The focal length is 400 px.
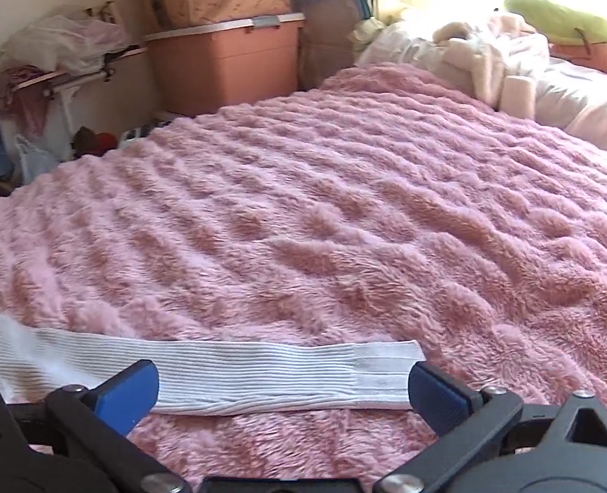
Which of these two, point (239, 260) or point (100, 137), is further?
point (100, 137)

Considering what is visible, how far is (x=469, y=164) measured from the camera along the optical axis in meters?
0.701

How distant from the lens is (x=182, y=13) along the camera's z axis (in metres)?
1.193

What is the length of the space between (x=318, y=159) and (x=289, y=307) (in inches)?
14.36

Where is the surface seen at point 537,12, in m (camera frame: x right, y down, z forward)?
(0.784, -0.790, 1.018)

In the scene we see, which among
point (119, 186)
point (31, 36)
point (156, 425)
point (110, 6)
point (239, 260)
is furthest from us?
point (110, 6)

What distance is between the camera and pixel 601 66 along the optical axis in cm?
96.1

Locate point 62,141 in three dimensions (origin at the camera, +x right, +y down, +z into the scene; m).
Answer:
(-1.012, -0.464, 1.462)

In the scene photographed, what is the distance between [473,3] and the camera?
3.790 ft

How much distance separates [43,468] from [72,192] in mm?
824

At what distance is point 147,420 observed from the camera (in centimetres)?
31.3

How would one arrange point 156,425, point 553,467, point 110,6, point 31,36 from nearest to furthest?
1. point 553,467
2. point 156,425
3. point 31,36
4. point 110,6

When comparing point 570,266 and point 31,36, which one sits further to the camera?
point 31,36

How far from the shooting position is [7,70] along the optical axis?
43.22 inches

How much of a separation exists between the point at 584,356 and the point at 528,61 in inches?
38.44

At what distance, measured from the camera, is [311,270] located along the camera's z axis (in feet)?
1.567

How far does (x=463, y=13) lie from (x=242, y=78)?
829 millimetres

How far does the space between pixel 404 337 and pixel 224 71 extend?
119.3cm

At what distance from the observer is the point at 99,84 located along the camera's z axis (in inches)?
58.24

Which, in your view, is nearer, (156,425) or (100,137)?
(156,425)

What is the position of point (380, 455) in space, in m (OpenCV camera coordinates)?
(0.062, 0.161, 0.283)

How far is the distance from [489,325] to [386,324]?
0.370 feet

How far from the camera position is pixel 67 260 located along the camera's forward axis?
0.519 metres
